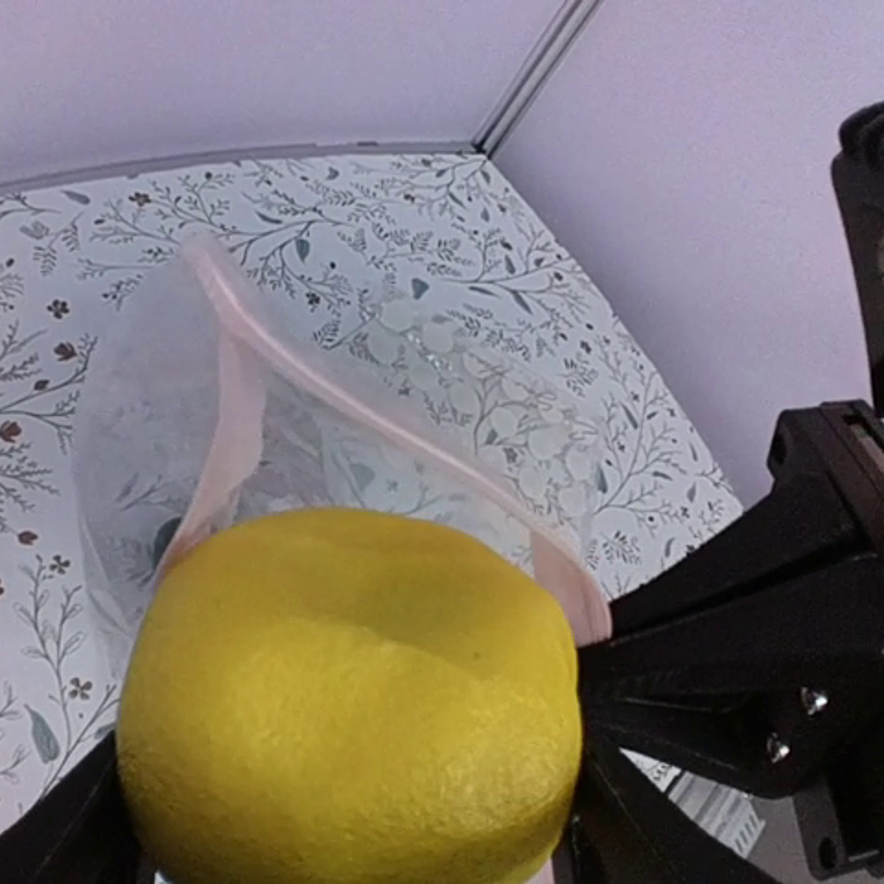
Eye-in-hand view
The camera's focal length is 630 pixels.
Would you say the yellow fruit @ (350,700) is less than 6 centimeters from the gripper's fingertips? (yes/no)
yes

